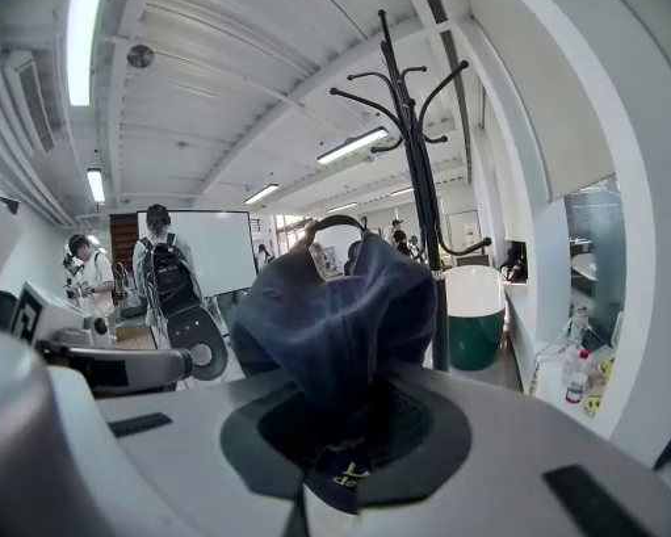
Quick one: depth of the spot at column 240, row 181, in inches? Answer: about 153.5 in
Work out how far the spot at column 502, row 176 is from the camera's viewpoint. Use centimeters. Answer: about 175.1 cm
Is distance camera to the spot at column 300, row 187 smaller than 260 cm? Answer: nope
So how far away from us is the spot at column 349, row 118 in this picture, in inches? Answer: about 95.0 in
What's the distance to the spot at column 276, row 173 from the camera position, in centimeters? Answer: about 387.4 cm
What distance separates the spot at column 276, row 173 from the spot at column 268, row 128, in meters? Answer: about 1.801 m
